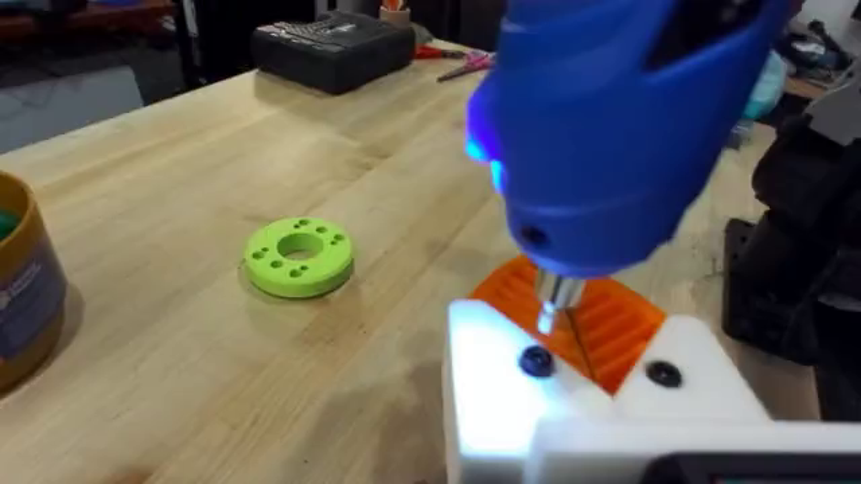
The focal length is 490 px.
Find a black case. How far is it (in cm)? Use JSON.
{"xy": [334, 49], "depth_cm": 70.0}
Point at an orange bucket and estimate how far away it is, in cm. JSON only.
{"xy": [20, 289], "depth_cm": 27.9}
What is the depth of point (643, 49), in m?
0.093
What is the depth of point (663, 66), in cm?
9.4
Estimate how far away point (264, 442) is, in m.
0.292
